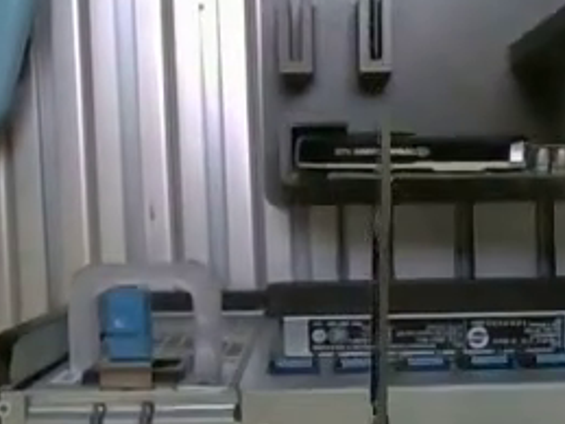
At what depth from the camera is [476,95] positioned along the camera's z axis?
40.7 centimetres

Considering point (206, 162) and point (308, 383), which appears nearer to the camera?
point (308, 383)

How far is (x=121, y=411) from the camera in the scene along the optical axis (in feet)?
0.82

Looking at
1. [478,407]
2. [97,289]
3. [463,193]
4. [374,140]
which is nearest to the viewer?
[478,407]

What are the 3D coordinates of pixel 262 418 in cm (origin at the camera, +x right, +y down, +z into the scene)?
(-0.6, 5.9, 24.5)

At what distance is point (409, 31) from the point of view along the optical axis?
408mm

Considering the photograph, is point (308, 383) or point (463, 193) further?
point (463, 193)

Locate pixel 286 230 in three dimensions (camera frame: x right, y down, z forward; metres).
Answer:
(0.002, 0.009, 0.417)

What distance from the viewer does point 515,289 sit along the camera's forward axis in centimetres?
39.8

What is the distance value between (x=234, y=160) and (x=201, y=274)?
142 millimetres

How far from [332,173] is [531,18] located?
0.14m

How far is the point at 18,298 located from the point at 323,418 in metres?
0.23

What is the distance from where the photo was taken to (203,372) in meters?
0.27

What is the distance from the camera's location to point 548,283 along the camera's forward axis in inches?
15.67

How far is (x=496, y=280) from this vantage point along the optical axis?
1.310 feet

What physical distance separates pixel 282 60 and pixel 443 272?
12.7 centimetres

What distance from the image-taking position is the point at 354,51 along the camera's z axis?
408mm

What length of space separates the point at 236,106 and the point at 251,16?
4.3 centimetres

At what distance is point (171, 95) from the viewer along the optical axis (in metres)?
0.42

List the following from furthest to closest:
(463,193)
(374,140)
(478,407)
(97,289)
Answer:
(463,193) → (374,140) → (97,289) → (478,407)

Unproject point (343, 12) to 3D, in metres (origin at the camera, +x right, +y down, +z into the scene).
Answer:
(0.029, -0.094, 0.408)

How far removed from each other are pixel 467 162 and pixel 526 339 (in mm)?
107

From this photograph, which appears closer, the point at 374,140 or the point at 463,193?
the point at 374,140
